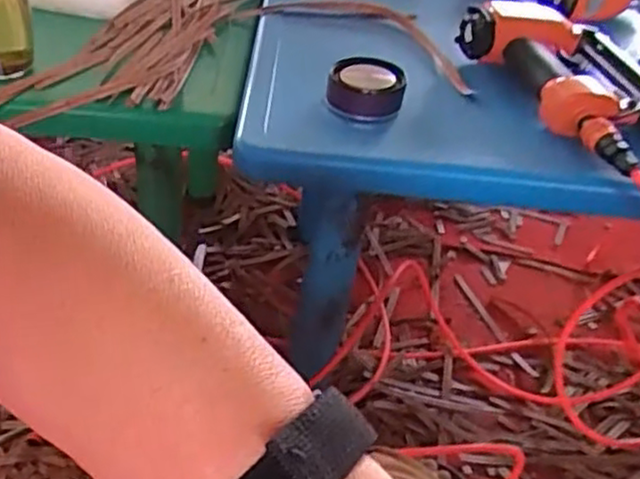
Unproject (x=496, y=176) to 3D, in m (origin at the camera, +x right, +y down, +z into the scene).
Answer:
(0.155, -0.056, 0.698)

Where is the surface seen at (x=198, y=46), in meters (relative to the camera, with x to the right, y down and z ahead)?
(-0.141, -0.220, 0.815)

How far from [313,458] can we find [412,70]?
66.8cm

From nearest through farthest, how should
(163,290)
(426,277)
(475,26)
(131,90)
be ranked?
(163,290), (131,90), (475,26), (426,277)

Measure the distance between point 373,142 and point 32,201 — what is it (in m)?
0.516

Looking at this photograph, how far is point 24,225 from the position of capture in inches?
8.83

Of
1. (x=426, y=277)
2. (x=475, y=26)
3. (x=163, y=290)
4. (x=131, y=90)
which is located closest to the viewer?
(x=163, y=290)

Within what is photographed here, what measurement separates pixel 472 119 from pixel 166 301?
23.69 inches

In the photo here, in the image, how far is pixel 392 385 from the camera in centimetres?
105.7

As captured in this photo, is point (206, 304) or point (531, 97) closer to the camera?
point (206, 304)

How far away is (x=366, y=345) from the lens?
1157mm

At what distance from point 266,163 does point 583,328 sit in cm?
76.7

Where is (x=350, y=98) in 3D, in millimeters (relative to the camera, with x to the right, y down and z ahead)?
(26, -139, 730)

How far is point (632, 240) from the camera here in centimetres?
138.0

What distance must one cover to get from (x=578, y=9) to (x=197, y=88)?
46.6 centimetres

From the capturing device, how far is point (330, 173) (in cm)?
69.2

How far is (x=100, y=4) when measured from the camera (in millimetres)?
863

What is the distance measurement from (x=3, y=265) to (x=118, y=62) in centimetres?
61.2

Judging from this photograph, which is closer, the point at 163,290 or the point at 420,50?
the point at 163,290

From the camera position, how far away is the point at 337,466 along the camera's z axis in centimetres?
21.6

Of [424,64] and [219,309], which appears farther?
[424,64]

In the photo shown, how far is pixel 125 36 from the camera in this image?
806 mm

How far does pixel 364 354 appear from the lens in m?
1.106
